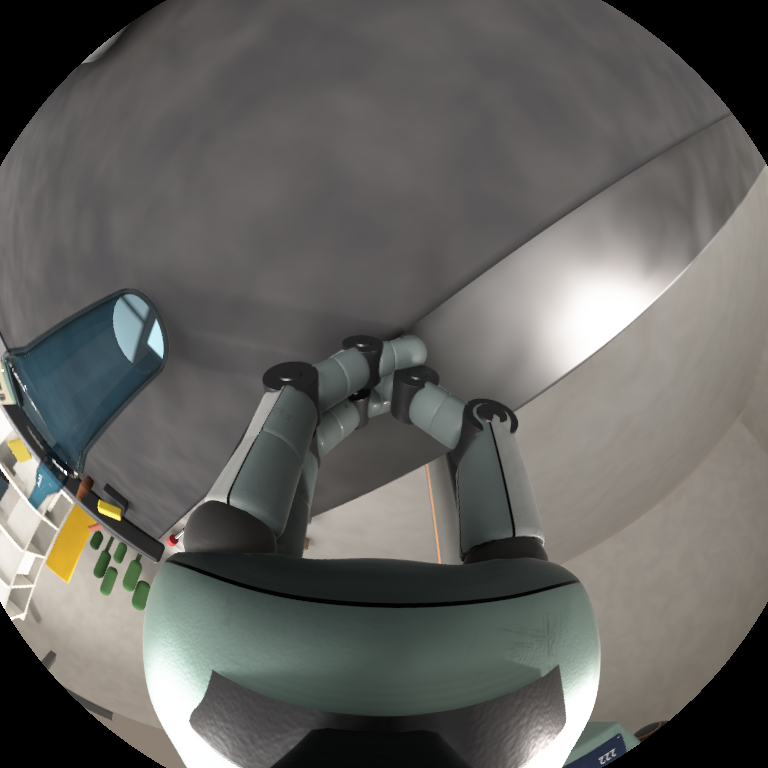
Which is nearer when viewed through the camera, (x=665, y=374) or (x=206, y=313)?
(x=206, y=313)

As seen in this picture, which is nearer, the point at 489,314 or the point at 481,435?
the point at 481,435

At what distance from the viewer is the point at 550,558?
3.025m

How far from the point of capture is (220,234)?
0.089 meters

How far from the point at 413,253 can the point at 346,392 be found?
6.1cm

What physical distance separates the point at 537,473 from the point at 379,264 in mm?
2003

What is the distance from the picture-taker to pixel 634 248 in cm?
9.5

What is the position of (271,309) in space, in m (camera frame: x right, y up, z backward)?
(-0.051, 0.034, -0.110)

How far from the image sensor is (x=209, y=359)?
0.123 metres

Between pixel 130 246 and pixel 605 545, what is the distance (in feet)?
19.578

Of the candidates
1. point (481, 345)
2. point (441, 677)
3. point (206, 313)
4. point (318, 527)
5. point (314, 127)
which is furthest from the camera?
point (318, 527)

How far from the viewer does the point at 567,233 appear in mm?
99

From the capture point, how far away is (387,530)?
200.8cm

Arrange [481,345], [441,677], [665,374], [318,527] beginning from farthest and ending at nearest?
[318,527]
[665,374]
[481,345]
[441,677]

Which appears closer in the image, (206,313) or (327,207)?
(327,207)

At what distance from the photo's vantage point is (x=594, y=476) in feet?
5.683

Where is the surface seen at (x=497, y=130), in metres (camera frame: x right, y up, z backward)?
(0.046, 0.102, -0.065)

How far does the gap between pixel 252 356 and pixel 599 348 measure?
210 millimetres

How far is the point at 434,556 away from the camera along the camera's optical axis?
7.927 ft

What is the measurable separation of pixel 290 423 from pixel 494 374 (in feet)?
0.403

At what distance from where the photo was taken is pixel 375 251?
97mm

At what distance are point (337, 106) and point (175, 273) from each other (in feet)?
0.350

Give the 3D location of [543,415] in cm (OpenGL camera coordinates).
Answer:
(90.5, -17.9, -131.7)
